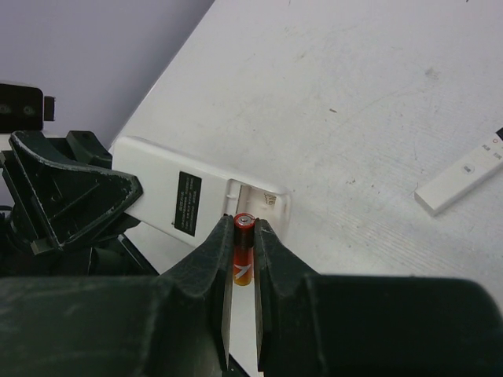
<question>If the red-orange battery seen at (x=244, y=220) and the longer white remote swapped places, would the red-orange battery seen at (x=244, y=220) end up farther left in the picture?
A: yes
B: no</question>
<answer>B: no</answer>
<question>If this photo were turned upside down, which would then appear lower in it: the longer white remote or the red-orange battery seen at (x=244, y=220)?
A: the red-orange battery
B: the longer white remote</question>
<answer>B: the longer white remote</answer>
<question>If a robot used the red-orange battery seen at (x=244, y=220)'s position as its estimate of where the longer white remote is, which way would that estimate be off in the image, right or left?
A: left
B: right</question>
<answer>A: left</answer>
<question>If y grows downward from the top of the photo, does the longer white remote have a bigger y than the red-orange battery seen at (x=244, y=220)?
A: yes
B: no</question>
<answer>B: no</answer>
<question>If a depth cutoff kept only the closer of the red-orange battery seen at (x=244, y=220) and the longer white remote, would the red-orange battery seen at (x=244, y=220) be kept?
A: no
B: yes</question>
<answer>B: yes</answer>
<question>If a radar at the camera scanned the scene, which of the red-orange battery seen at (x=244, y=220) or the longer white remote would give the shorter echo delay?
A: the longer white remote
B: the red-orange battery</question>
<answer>B: the red-orange battery</answer>
